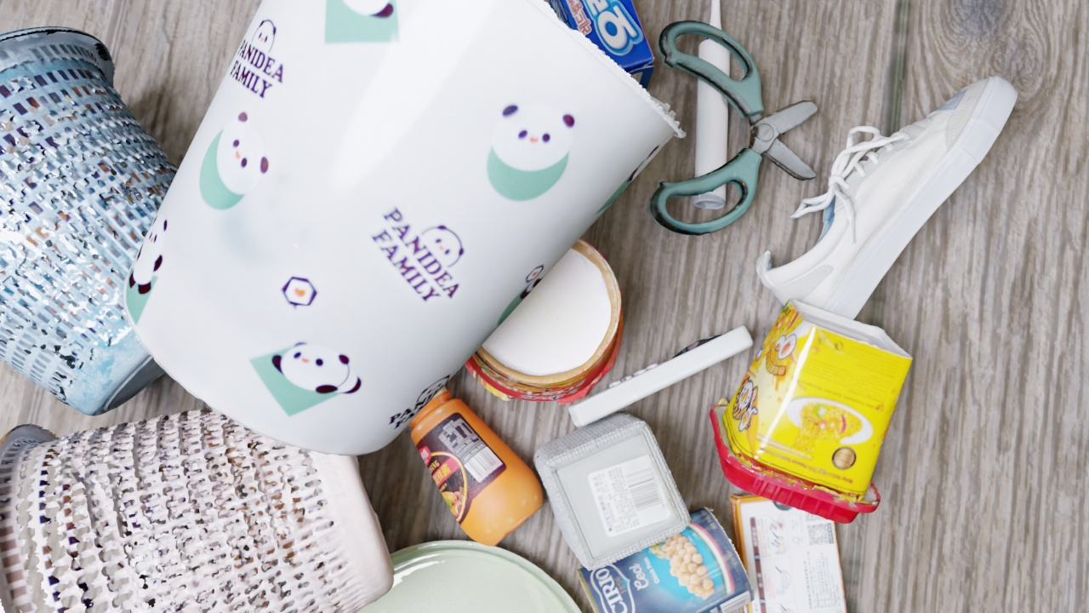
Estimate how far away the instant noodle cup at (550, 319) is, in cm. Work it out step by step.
Opposite edges: (608, 263), (490, 393)
Real size ≈ 13.1 cm
Apparent size = √((608 − 490)² + (393 − 263)²) = 176 px
Focal length ≈ 780 px
Depth = focal length × real size / apparent size = 780 × 13.1 / 176 = 58.1 cm
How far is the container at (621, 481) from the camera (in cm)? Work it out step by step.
Opposite edges: (581, 427), (637, 552)
Real size ≈ 9.9 cm
Apparent size = √((637 − 581)² + (552 − 427)²) = 137 px
Depth = focal length × real size / apparent size = 780 × 9.9 / 137 = 56.4 cm
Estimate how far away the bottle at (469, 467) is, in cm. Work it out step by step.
Opposite edges: (422, 408), (521, 525)
Real size ≈ 11.6 cm
Apparent size = √((521 − 422)² + (525 − 408)²) = 153 px
Depth = focal length × real size / apparent size = 780 × 11.6 / 153 = 59.1 cm
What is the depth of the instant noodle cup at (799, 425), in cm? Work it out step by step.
Opposite edges: (838, 314), (777, 502)
Real size ≈ 14.2 cm
Apparent size = √((838 − 777)² + (502 − 314)²) = 198 px
Depth = focal length × real size / apparent size = 780 × 14.2 / 198 = 55.9 cm
